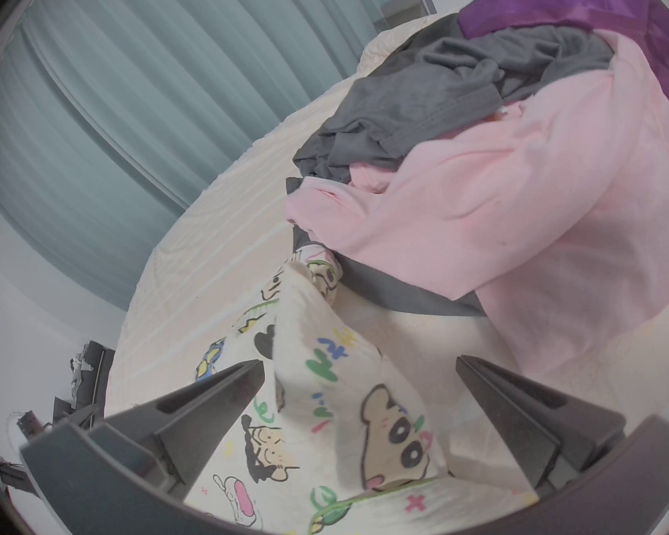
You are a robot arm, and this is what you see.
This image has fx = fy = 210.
Prompt: From the camera, how far is the spot at pixel <170, 296>?
a: 15.9 inches b: 7.9 inches
Response: a

Prompt: I need to know if the spot at pixel <387, 237> is closer than 3 inches to the camera.
a: Yes b: No
Response: b

Prompt: More than 1 inch between the camera and the spot at pixel <492, 269>?
a: Yes b: No
Response: a

Prompt: Please report the distance between the lens and the spot at pixel <480, 365>.
a: 5.7 inches b: 2.7 inches
Response: b

Prompt: At what distance from the camera does the spot at pixel <550, 284> appear?
a: 1.5 inches b: 2.2 inches
Response: b

Prompt: How far is the spot at pixel <396, 333> from where the picture was taken?
a: 4.7 inches b: 1.3 inches c: 2.0 inches d: 3.1 inches
Response: a

